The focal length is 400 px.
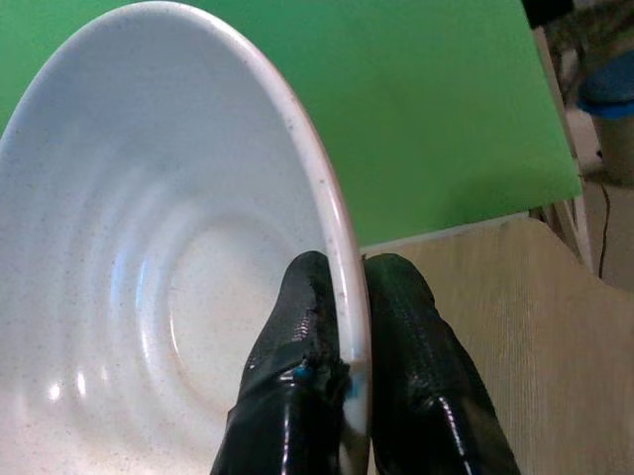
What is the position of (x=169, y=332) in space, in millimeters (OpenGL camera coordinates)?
(-54, -37, -151)

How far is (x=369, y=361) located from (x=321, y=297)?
1.3 cm

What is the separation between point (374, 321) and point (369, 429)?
0.02m

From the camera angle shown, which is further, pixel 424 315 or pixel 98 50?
pixel 98 50

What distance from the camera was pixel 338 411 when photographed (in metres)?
0.06

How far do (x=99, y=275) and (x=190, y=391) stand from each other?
61 mm

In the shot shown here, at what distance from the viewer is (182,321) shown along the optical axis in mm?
149

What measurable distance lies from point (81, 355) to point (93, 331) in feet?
0.03

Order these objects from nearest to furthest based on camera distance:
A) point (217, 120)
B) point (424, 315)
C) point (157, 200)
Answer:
point (424, 315) < point (217, 120) < point (157, 200)

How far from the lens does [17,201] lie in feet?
0.53

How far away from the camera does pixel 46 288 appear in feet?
0.54

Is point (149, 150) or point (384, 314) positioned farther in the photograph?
point (149, 150)

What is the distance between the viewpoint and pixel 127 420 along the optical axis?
0.15 m

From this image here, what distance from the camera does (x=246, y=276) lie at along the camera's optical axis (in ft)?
0.43

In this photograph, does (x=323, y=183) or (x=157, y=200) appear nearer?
(x=323, y=183)

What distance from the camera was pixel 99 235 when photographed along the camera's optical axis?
0.533ft

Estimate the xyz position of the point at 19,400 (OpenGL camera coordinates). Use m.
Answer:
(-0.114, -0.064, -0.157)

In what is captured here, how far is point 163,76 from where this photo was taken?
0.12 metres

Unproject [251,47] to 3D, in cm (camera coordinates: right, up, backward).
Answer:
(-1.2, 3.7, -7.9)

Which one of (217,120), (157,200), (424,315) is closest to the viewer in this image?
(424,315)

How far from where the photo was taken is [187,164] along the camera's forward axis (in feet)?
0.44

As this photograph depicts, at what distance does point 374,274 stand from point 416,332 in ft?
0.05

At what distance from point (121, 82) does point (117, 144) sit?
0.03m
